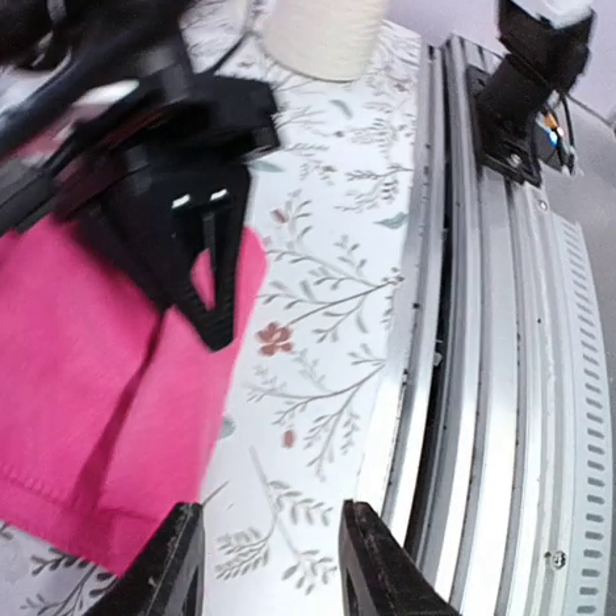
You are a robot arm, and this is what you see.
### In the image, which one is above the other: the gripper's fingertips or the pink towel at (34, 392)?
The pink towel at (34, 392)

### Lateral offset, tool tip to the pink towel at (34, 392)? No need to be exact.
Left: 10 centimeters

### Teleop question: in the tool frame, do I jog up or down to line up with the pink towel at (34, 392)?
Down

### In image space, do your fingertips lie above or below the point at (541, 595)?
Above

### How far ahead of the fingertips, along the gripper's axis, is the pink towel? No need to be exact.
7 centimeters

